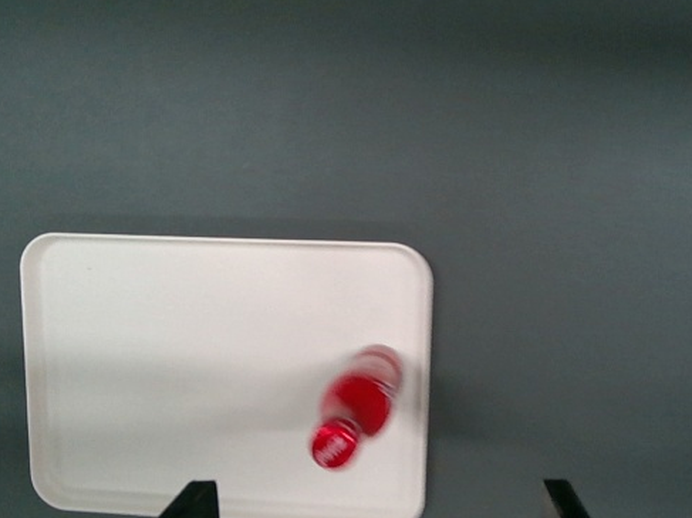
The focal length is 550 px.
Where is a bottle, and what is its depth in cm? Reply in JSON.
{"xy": [355, 405], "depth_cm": 36.0}
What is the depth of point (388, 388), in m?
0.41
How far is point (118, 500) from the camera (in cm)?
52.3
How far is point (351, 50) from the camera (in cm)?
46.8
